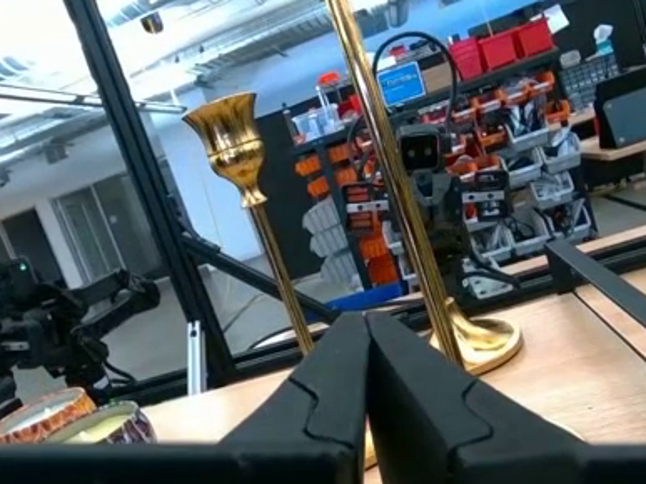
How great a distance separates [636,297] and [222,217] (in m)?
5.041

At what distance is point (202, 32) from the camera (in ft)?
14.835

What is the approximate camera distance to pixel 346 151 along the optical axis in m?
2.839

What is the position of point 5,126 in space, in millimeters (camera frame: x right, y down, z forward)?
(-2843, -1039, 4758)

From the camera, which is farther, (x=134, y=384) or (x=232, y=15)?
(x=232, y=15)

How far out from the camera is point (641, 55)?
4566mm

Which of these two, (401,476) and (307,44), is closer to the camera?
(401,476)

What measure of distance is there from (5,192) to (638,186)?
5.189 meters

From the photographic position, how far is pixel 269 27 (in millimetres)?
4752

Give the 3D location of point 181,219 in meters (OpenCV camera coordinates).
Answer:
(-0.213, -0.034, 0.809)

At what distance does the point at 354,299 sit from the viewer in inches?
110.72

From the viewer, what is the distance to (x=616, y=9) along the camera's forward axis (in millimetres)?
4559

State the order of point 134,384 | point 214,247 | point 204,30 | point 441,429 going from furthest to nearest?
point 204,30, point 134,384, point 214,247, point 441,429

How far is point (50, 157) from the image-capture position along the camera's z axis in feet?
15.930

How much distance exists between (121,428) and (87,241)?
5.095 meters

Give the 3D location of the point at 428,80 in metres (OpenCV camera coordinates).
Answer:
(0.433, -0.666, 2.252)

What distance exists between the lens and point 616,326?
261 millimetres

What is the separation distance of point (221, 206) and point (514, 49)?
343.0 centimetres

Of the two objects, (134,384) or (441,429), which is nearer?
(441,429)

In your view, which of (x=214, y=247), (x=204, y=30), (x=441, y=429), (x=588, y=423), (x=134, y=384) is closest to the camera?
(x=441, y=429)

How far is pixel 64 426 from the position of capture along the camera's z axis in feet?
1.021

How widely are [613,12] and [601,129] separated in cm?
308.3

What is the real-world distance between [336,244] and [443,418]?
113.90 inches
